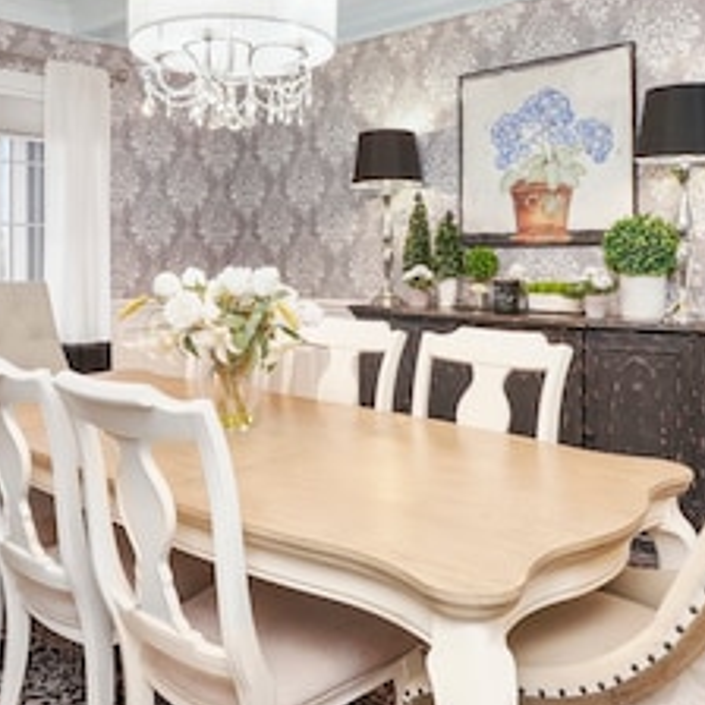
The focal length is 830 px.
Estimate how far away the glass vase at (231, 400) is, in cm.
239.6
